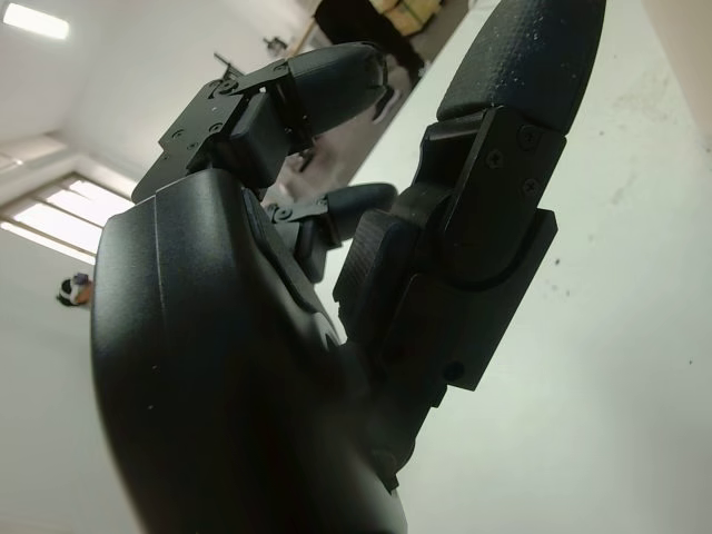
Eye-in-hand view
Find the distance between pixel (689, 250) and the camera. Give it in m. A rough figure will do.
0.12 metres.
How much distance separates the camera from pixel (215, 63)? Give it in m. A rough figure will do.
About 2.24 metres.
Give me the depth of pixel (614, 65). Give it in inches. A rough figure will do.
7 inches or so.
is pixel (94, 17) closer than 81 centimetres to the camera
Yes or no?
no
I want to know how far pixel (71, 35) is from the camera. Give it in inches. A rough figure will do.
Somewhere near 79 inches.
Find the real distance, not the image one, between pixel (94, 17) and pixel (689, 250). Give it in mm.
Looks like 2950 millimetres.
